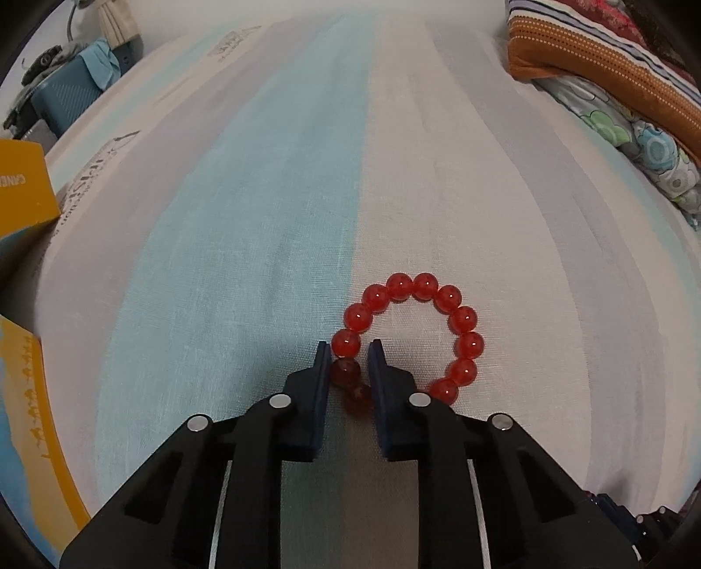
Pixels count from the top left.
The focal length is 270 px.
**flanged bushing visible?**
No.

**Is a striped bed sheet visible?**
Yes.

